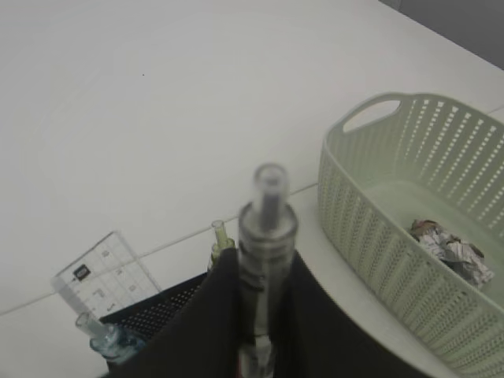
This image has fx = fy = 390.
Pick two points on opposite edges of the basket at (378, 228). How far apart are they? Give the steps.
True span ≈ 19.0 cm
Edge pixels: (411, 94), (411, 332)
Span in the image = 332 − 94 = 238 px
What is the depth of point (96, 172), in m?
0.37
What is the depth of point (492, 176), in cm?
32.8
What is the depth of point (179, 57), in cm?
53.4
